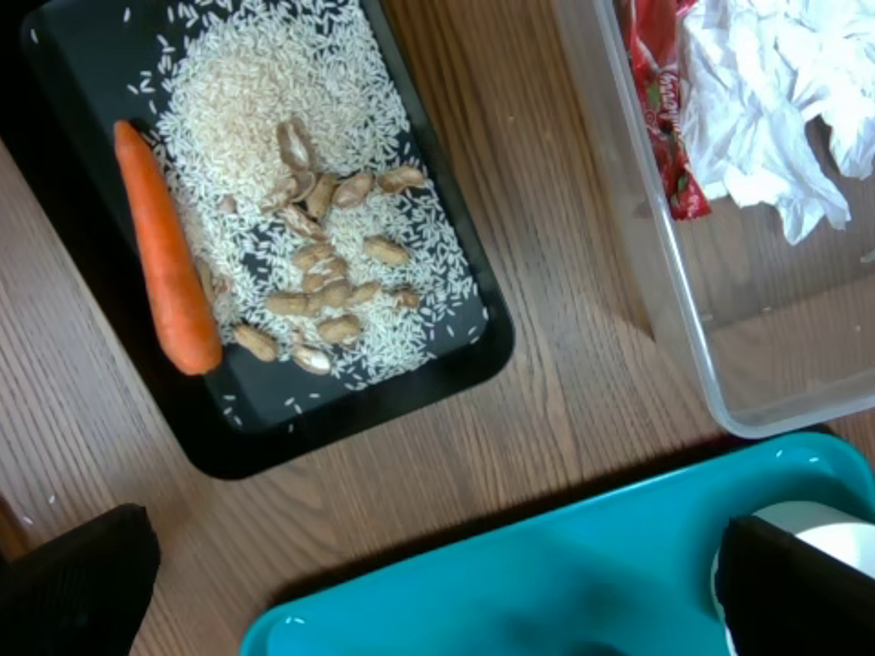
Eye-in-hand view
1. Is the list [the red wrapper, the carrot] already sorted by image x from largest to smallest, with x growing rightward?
Yes.
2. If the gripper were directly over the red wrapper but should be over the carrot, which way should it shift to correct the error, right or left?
Left.
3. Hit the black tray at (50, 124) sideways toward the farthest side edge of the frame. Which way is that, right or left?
Right.
